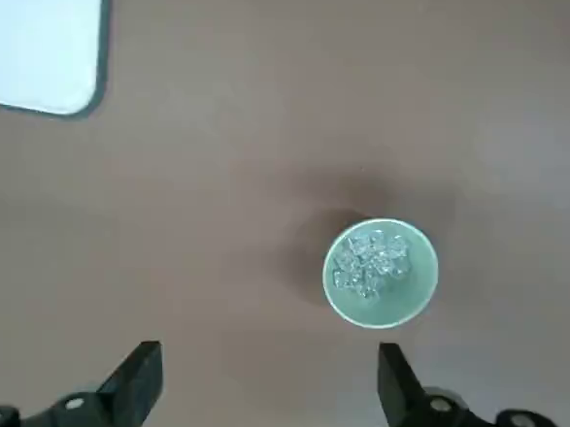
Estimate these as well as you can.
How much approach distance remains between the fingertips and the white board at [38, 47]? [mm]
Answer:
249 mm
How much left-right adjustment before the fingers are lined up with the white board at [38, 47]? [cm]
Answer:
Left 25.5 cm
